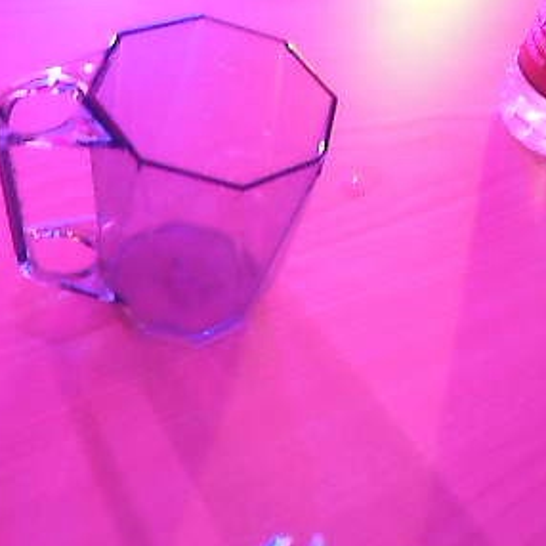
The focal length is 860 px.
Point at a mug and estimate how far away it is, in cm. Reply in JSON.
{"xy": [203, 113], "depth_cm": 32.9}
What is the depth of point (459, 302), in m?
0.397
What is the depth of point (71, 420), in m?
0.311
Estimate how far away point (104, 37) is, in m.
0.445
